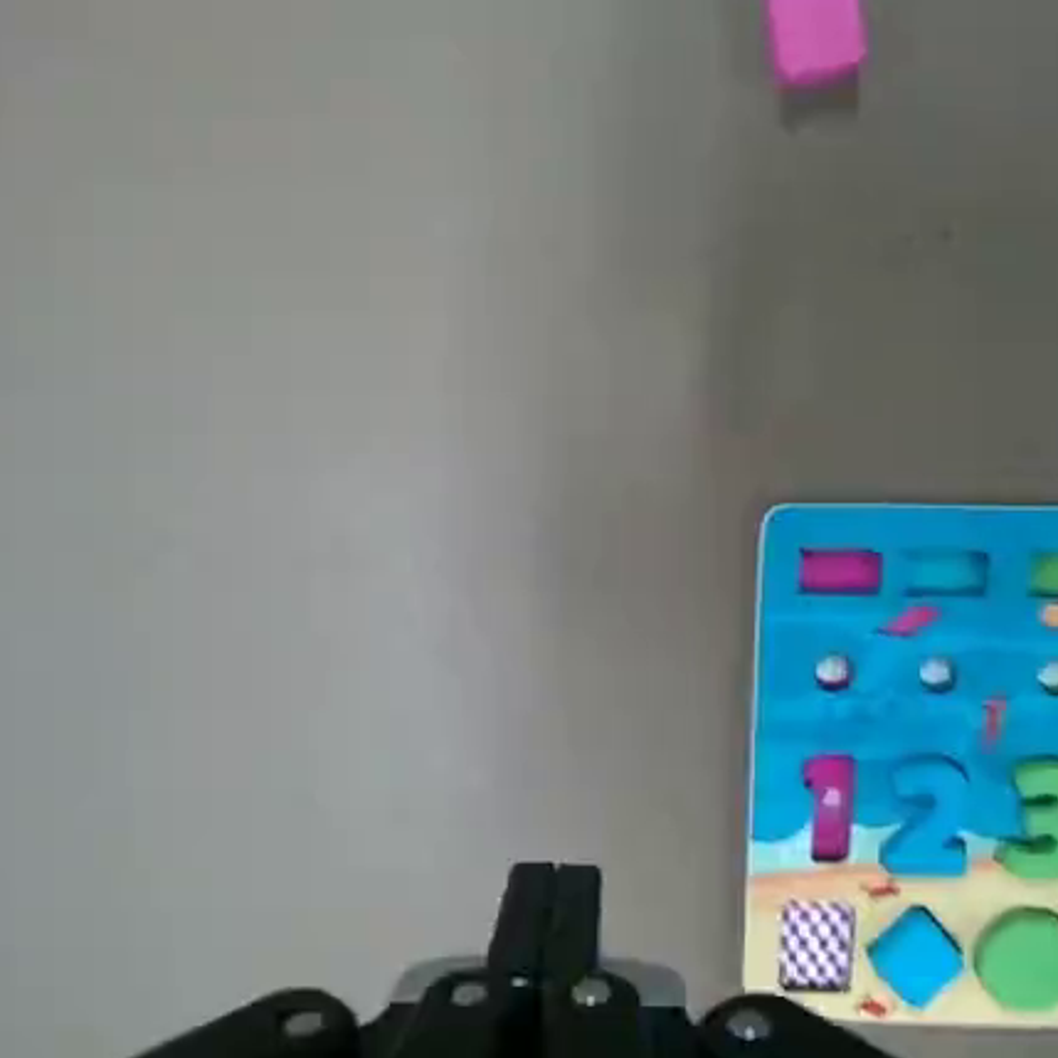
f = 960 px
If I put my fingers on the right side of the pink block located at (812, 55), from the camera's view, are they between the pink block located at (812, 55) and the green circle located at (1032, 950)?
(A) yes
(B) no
(A)

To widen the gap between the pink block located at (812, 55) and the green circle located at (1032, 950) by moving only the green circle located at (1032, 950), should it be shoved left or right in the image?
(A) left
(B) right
(B)

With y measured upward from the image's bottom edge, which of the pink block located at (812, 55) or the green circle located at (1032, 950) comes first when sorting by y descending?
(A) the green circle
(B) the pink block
(B)

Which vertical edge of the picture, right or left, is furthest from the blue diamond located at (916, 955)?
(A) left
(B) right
(A)

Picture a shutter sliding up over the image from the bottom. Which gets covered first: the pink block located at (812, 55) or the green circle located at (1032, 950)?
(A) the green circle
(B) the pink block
(A)

